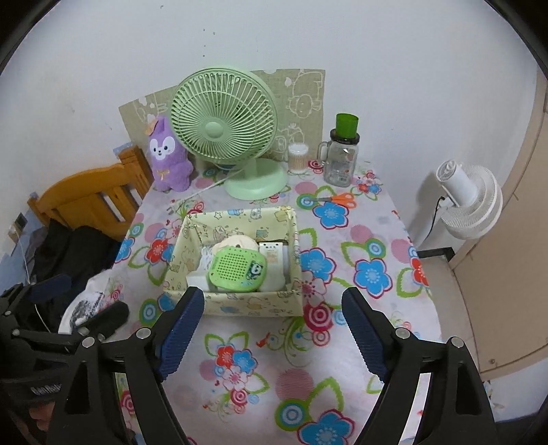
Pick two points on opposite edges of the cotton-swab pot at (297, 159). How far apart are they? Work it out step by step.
Actual size ~ 8.3 cm
Edges: (298, 142), (298, 172)
Size in the image = 172 - 142 = 30 px
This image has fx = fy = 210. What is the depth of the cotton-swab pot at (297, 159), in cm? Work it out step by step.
Depth = focal length * actual size / size in the image = 210 * 8.3 / 30 = 58.1 cm
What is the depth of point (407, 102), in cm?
45.1
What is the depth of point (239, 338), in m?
0.32
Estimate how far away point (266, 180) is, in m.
0.54
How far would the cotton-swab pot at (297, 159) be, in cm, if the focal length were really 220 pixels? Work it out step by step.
Depth = focal length * actual size / size in the image = 220 * 8.3 / 30 = 60.9 cm
